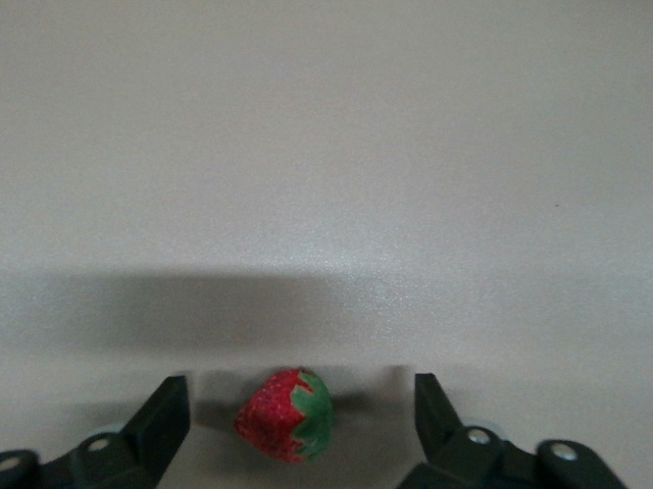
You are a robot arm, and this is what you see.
The left/right gap between the gripper fingers and the red strawberry measures 0.4 cm left.
The camera sees the red strawberry at a depth of 13.7 cm.
